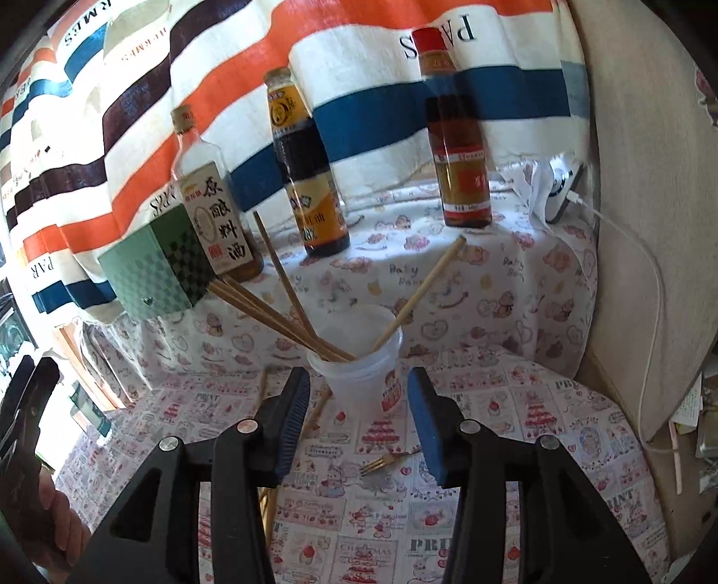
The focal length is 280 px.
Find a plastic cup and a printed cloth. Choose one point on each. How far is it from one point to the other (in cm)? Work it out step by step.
Plastic cup: pixel (367, 384), depth ≈ 25.5 cm
Printed cloth: pixel (345, 526), depth ≈ 18.9 cm
Difference across the image ≈ 12.6 cm
Depth difference = 25.5 - 18.9 = 6.6 cm
Distance = √(difference across the image² + depth difference²) = √(12.6² + 6.6²) = 14.2 cm
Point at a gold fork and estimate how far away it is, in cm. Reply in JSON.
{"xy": [387, 459], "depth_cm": 24.6}
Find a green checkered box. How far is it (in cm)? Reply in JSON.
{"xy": [158, 270], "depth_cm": 29.3}
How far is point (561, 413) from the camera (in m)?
0.226
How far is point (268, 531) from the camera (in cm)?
18.7
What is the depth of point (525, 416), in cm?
23.8
